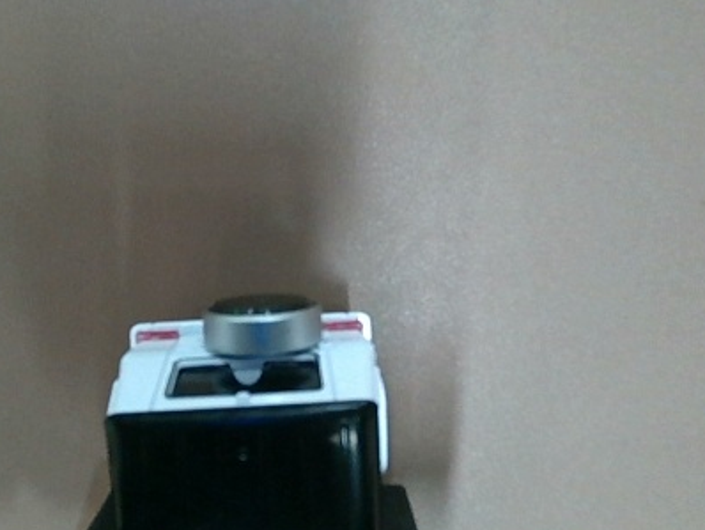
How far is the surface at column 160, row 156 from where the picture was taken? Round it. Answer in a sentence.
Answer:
Along the camera's viewing axis, the surface at column 160, row 156 is 15 cm out.
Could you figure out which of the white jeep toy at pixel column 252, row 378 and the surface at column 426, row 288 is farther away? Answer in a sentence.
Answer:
When the white jeep toy at pixel column 252, row 378 and the surface at column 426, row 288 are compared by camera distance, the farther is the surface at column 426, row 288.
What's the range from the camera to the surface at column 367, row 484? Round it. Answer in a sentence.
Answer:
The depth of the surface at column 367, row 484 is 12 cm.
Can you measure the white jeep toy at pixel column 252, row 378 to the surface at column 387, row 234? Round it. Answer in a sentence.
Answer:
The white jeep toy at pixel column 252, row 378 and the surface at column 387, row 234 are 5 cm apart.
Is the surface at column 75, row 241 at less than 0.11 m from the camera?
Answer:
No
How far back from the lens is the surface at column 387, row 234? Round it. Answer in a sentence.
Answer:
Along the camera's viewing axis, the surface at column 387, row 234 is 16 cm out.
